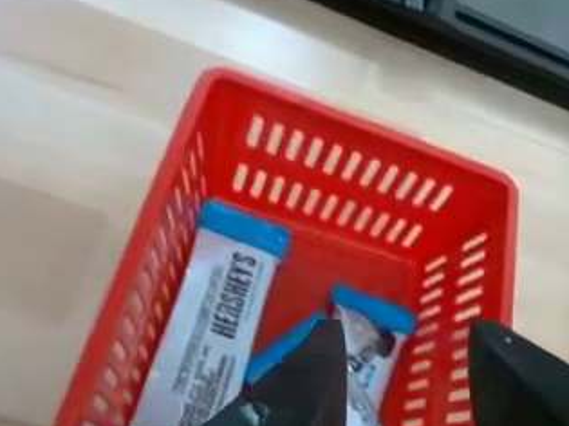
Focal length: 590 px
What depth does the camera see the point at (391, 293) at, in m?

0.231 m

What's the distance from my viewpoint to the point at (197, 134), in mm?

189 mm

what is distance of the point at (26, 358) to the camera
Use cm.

19.7 cm

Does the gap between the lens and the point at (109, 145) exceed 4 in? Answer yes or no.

yes

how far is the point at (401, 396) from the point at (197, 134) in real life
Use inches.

4.5 in

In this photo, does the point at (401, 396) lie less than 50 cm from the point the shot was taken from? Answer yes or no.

yes

